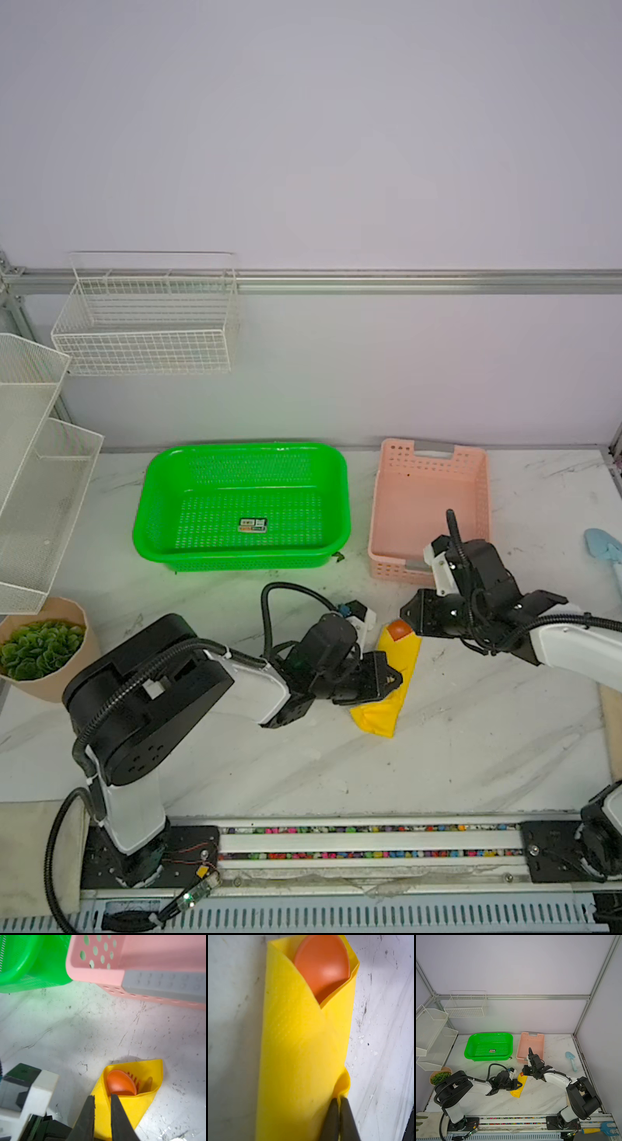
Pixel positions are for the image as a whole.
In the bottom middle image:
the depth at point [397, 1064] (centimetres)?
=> 20.3
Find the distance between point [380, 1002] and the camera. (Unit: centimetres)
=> 15.8
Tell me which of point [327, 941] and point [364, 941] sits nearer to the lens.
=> point [327, 941]
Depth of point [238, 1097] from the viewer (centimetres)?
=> 7.1
